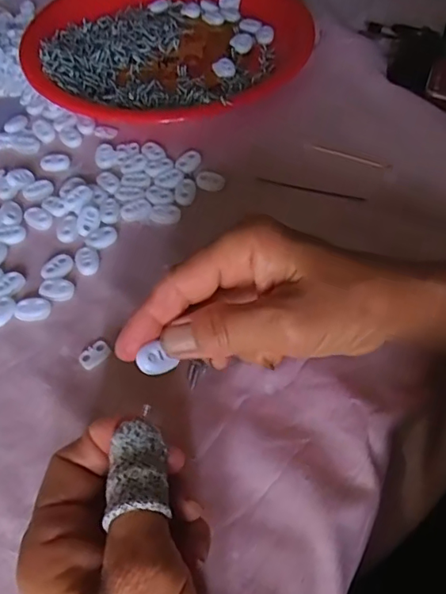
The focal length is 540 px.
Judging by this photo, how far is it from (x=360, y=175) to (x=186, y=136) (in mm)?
136

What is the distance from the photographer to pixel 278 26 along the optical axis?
51.5cm

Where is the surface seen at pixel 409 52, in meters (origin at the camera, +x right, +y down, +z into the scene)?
(0.167, -0.219, 0.491)

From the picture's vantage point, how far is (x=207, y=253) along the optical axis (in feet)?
0.816

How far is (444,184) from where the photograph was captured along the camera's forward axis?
39.7 cm

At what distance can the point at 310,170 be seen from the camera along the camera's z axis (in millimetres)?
407

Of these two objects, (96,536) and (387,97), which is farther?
(387,97)

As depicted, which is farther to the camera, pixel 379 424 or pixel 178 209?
pixel 178 209

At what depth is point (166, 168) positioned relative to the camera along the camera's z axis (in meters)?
0.410

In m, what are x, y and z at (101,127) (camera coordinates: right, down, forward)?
(-0.098, -0.136, 0.440)

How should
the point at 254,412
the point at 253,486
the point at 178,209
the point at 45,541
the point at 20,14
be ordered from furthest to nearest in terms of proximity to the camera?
the point at 20,14
the point at 178,209
the point at 254,412
the point at 253,486
the point at 45,541

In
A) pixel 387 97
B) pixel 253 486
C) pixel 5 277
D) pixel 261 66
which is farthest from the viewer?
pixel 261 66

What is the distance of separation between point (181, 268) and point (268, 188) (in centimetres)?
17.3

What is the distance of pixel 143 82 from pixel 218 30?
0.391 ft

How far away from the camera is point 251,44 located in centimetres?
50.1

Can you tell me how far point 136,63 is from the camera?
1.626 ft

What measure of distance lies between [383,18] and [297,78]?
12.9cm

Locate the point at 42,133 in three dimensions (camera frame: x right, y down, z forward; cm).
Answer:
(-14.5, -13.1, 43.9)

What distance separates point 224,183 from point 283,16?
22.0 cm

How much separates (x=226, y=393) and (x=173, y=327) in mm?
72

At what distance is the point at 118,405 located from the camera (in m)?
0.303

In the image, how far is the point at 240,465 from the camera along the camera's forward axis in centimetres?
27.7

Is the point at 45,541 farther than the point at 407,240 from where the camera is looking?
No
